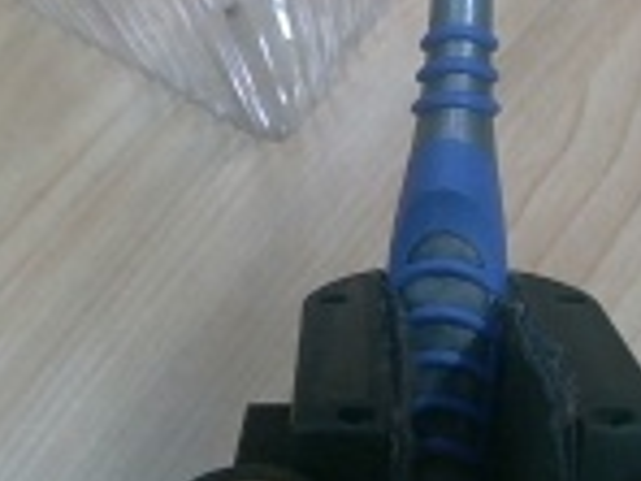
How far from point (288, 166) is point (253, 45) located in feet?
0.123

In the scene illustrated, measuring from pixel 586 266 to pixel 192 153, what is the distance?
0.285 ft

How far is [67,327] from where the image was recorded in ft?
0.648

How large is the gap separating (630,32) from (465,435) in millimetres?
135

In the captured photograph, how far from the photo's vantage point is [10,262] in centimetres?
20.4

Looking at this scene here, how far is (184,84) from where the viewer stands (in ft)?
0.664

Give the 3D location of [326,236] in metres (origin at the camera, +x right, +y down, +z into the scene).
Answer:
(0.002, -0.001, 0.197)

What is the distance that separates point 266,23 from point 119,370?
0.075 metres

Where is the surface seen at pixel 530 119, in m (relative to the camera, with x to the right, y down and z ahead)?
(0.045, -0.025, 0.201)

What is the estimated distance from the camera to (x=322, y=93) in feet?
0.680

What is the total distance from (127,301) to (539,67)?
0.330 ft

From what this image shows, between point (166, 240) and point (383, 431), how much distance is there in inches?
5.16

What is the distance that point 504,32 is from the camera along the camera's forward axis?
0.209 meters

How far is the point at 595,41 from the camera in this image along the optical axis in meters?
0.205

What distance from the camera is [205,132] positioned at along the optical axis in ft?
0.686

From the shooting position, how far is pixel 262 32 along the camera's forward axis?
17.1 centimetres

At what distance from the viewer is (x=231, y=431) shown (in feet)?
0.609

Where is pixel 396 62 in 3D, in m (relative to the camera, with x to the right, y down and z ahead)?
(0.017, -0.038, 0.209)
